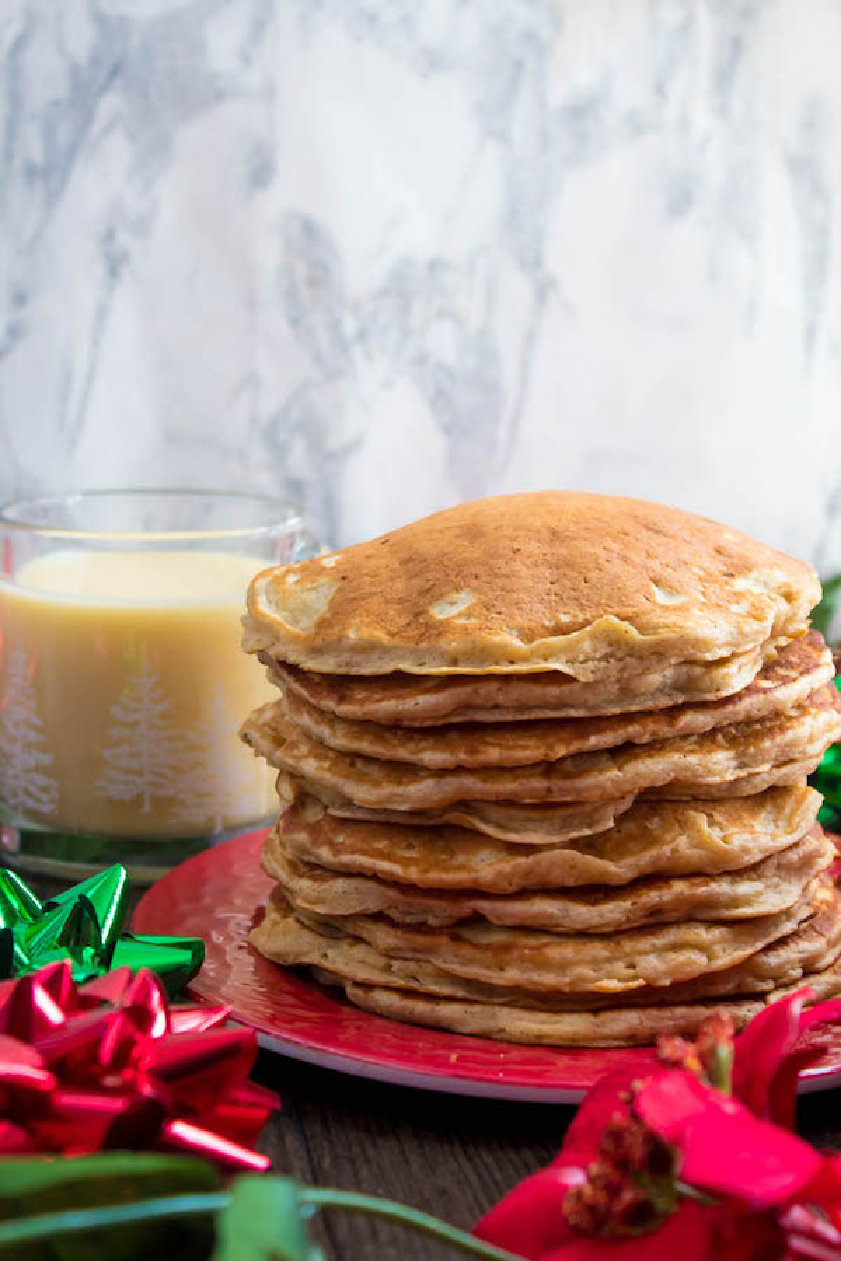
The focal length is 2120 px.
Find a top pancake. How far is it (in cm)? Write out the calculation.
Position in the image: (534, 593)
Edges: (248, 605), (816, 580)
Size in the image = sqrt((816 - 248)^2 + (605 - 580)^2) = 569 px
Real size: about 13.5 cm
Depth = focal length * real size / size in the image = 2120 * 13.5 / 569 = 50.3 cm
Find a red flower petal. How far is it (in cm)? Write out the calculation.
Position in the image: (725, 1142)
Edges: (639, 1092), (802, 1187)
Size in the image = sqrt((802 - 639)^2 + (1187 - 1092)^2) = 189 px
Real size: about 3.1 cm
Depth = focal length * real size / size in the image = 2120 * 3.1 / 189 = 34.8 cm
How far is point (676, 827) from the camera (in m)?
0.494
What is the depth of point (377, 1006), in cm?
50.0
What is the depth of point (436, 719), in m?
0.485
